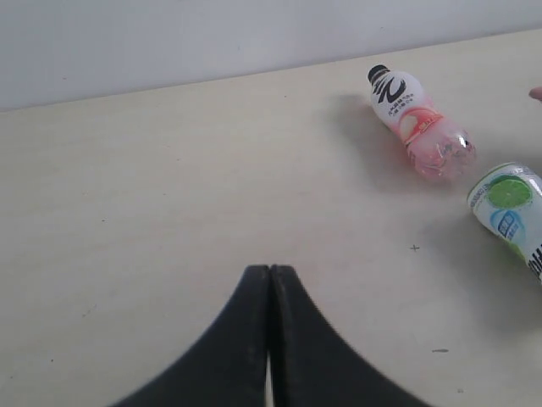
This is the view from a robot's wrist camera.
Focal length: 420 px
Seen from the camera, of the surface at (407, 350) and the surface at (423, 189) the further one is the surface at (423, 189).
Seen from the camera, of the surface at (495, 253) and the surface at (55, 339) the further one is the surface at (495, 253).
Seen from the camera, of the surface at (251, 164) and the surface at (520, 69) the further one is the surface at (520, 69).
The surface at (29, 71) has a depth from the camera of 57.0 centimetres.
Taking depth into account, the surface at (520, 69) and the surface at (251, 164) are 49.0 centimetres apart.
